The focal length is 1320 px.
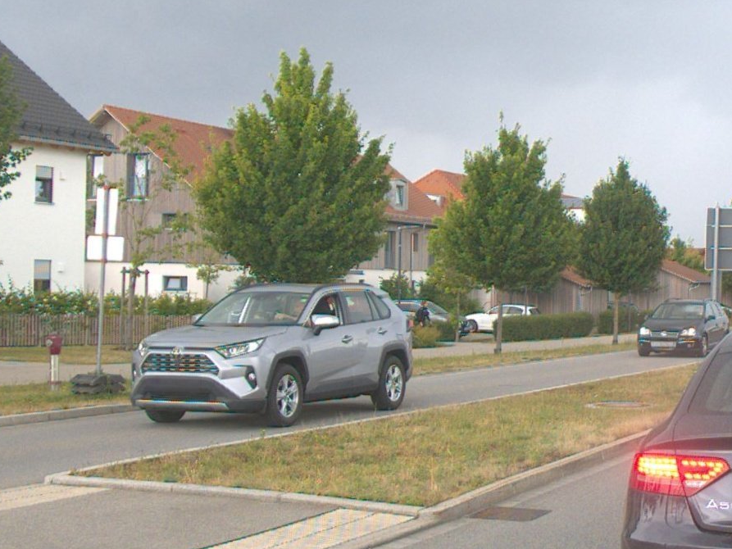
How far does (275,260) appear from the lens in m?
30.0

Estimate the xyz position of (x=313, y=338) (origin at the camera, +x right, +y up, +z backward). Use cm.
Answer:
(-62, -74, -1613)

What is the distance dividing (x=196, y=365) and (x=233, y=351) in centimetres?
44

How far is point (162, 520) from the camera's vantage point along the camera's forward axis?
903cm

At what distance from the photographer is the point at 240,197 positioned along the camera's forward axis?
29627 millimetres

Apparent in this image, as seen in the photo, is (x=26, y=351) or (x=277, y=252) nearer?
(x=277, y=252)

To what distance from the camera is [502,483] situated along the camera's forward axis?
33.2 ft

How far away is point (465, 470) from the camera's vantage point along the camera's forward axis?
10.5 meters

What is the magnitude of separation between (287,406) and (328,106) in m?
15.8

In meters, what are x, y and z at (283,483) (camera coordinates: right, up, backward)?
(-0.62, -1.51, -10.18)

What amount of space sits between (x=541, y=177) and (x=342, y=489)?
32.2m

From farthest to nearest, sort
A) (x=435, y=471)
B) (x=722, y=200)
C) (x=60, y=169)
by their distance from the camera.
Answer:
(x=722, y=200) > (x=60, y=169) > (x=435, y=471)

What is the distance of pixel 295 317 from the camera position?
1859 cm

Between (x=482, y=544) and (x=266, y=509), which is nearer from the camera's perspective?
(x=482, y=544)

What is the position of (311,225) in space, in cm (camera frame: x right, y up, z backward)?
(-119, 101, -2933)

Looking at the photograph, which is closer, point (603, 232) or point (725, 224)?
point (603, 232)

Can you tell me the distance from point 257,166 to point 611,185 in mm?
24899

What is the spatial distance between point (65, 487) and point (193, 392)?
14.9 ft

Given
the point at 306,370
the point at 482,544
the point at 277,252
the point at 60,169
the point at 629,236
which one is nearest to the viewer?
the point at 482,544

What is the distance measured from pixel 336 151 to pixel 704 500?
2536cm

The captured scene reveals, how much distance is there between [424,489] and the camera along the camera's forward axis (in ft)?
31.1

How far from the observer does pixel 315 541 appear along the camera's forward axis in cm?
835

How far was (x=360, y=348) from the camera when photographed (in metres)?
17.2
